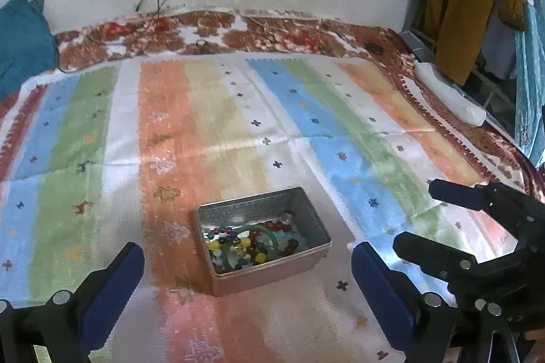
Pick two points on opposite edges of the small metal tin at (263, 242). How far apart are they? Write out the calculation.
Real span ~ 10.8 cm
Endpoints: (254, 195), (271, 282)
Span in pixels = sqrt((271 - 254)**2 + (282 - 195)**2) = 89 px
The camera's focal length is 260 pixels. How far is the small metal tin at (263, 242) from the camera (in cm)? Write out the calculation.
Depth = focal length * real span / span in pixels = 260 * 10.8 / 89 = 31.6 cm
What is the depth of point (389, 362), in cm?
21.6
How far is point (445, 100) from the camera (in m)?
0.79
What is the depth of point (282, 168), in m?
0.44
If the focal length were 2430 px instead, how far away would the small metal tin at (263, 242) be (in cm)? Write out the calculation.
Depth = focal length * real span / span in pixels = 2430 * 10.8 / 89 = 294.9 cm
